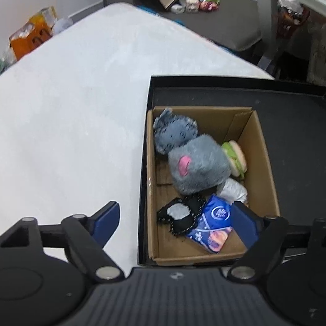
From where this photo was taken, how far away is the brown cardboard box at (267, 167)? Answer in inches. 11.2 inches
How far off is the blue packet at (211, 227) from the brown cardboard box at (267, 167)? Answer in inches. 4.4 inches
I need the width of the white crumpled bag at (233, 189). Answer in inches. 1.3 inches
